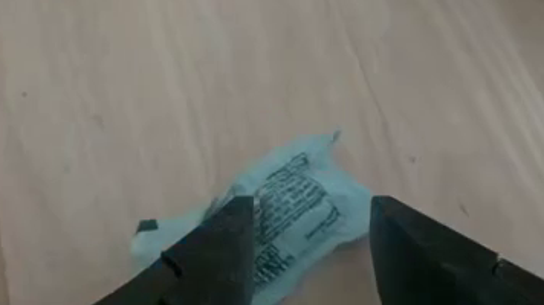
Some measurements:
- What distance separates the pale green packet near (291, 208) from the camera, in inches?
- 4.4 in
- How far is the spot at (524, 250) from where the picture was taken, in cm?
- 12.2 cm
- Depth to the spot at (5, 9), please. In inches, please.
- 4.8 in
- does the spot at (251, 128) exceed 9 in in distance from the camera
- no
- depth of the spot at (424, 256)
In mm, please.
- 79 mm
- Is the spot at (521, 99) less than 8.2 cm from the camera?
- no
